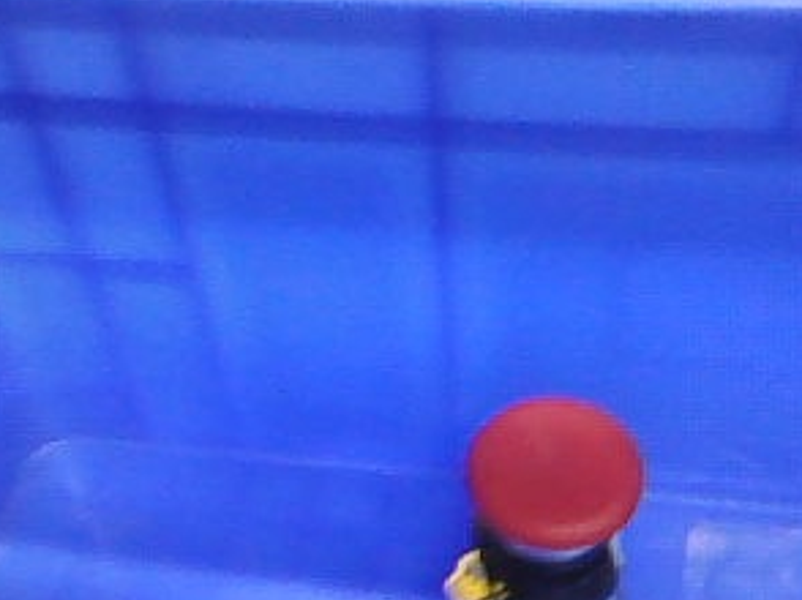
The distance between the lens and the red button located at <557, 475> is 27.6 cm.
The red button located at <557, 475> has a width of 3.5 cm.
